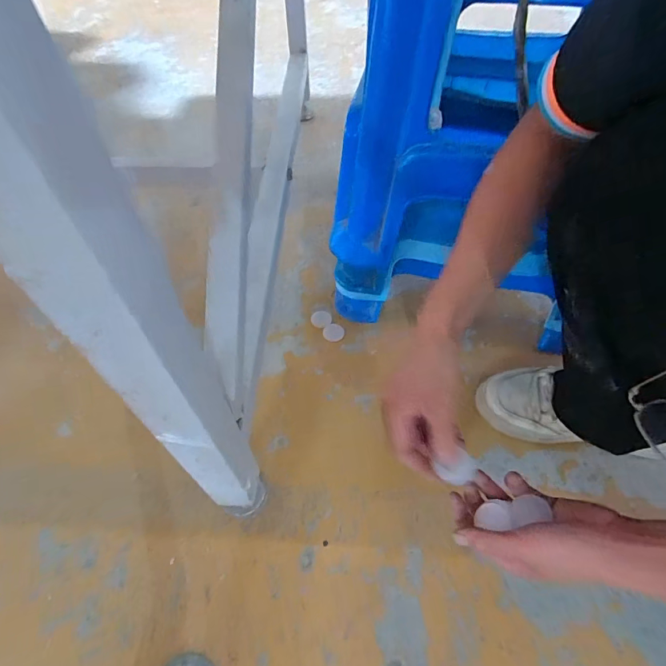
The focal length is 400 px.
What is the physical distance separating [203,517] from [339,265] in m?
0.37

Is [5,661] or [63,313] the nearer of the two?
[63,313]

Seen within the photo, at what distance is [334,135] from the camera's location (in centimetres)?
97.3

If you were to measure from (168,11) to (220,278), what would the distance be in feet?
5.75

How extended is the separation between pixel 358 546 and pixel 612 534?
257 millimetres

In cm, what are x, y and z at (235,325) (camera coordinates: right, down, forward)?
(-8.8, -0.6, 36.5)

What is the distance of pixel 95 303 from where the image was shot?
6.73 inches

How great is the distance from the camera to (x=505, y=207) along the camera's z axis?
0.34m

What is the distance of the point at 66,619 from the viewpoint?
16.57 inches

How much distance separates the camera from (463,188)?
424 millimetres

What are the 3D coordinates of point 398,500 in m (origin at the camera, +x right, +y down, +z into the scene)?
(0.079, 0.202, 0.488)

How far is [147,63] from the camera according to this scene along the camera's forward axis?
1.26 metres

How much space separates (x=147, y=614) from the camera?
417 millimetres

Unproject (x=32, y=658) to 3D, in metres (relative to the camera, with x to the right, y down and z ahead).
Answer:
(-0.298, 0.323, 0.401)

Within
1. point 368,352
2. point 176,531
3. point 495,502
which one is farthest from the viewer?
point 368,352

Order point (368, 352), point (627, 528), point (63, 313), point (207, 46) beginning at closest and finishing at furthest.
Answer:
point (63, 313) < point (627, 528) < point (368, 352) < point (207, 46)

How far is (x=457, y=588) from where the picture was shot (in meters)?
0.43

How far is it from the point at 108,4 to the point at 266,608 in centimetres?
213.6

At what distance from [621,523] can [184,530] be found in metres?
0.43

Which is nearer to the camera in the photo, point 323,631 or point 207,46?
point 323,631

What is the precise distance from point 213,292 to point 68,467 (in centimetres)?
34.0

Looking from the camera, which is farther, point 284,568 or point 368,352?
point 368,352

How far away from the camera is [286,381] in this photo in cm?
57.9
